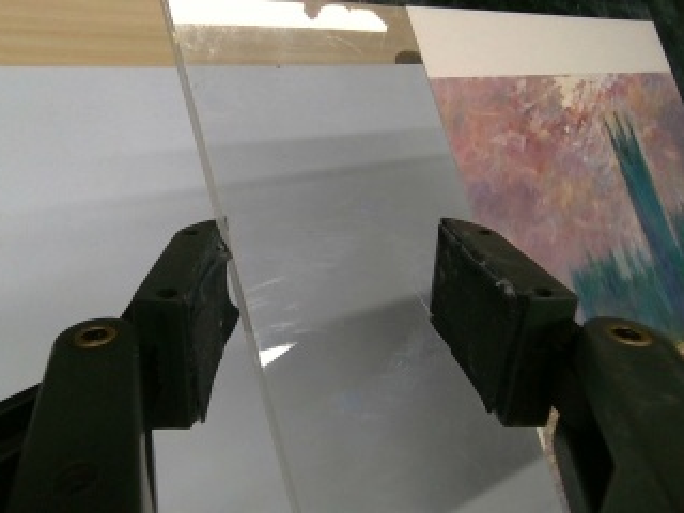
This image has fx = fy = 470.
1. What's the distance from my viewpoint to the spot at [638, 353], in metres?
Close to 0.071 m.
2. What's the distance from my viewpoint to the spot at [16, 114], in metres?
Close to 0.209 m.
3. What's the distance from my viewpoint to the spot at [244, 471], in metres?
Close to 0.177 m.
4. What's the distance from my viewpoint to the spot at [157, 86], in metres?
Close to 0.252 m.
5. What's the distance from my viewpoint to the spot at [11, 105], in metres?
Close to 0.210 m.
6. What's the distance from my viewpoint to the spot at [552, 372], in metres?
Close to 0.084 m.
